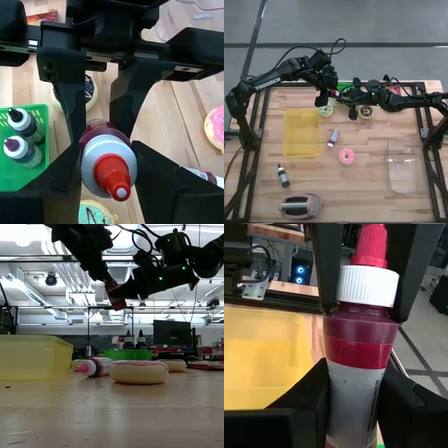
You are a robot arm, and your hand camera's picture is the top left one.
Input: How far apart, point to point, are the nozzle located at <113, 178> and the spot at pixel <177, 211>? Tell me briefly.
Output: ~2.4 cm
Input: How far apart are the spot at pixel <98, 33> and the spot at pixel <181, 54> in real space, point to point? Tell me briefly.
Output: 6.7 cm or so.
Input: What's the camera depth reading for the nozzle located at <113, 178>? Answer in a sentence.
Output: The depth is 7.7 cm.
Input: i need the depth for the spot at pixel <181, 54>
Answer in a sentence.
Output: That's 15.5 cm.
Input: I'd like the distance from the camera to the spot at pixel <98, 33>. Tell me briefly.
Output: 12.3 cm.
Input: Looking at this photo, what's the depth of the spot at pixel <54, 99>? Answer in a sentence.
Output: I'd estimate 34.8 cm.
